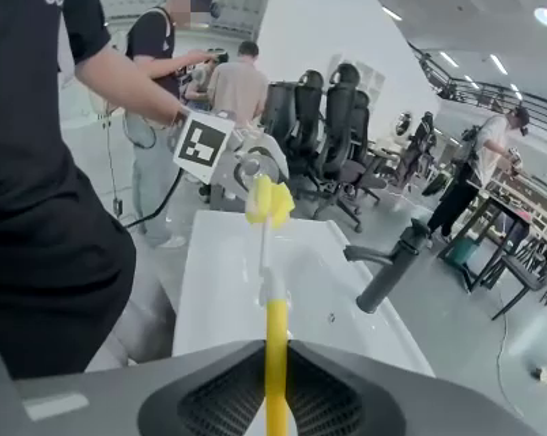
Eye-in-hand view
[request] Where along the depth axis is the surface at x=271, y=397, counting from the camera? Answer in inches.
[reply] I'd estimate 3.4 in.
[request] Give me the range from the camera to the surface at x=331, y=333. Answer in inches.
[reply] Roughly 12.1 in from the viewpoint.
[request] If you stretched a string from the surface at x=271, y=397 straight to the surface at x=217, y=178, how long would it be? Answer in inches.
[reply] I'd say 11.4 in.
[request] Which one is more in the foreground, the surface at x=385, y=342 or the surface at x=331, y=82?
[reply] That would be the surface at x=385, y=342.
